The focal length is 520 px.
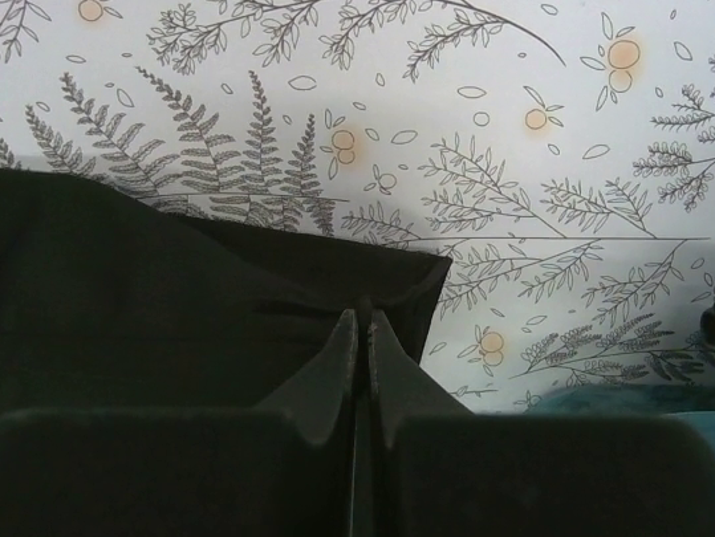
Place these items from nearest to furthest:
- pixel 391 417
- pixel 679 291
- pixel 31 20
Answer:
pixel 391 417 < pixel 31 20 < pixel 679 291

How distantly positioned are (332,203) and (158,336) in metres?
0.093

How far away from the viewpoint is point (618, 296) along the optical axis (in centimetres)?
22.7

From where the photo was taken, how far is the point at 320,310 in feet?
0.722

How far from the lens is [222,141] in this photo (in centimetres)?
20.7

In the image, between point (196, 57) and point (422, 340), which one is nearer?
point (196, 57)

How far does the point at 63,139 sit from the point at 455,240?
6.41 inches

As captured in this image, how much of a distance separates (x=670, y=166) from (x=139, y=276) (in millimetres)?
225

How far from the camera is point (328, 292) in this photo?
0.721 feet

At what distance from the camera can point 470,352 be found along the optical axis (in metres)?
0.232

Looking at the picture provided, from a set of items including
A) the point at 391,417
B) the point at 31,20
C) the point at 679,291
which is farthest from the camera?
the point at 679,291

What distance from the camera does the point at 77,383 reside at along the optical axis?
0.739 ft

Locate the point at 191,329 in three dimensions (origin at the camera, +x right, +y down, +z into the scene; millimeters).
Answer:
(-70, 26, 222)

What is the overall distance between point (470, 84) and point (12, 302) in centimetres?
20.7

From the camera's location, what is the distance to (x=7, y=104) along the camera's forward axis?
201mm

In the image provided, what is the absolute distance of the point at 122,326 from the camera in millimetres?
222

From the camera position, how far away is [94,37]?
196 mm

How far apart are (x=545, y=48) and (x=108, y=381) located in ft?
0.745

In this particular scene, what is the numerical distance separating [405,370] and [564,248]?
0.149 m

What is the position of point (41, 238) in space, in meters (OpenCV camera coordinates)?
(-0.127, -0.012, 0.210)

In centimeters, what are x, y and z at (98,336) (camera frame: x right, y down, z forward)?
(-10.9, 2.9, 22.2)

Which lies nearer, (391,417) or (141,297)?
(391,417)

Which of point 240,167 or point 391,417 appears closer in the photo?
point 391,417
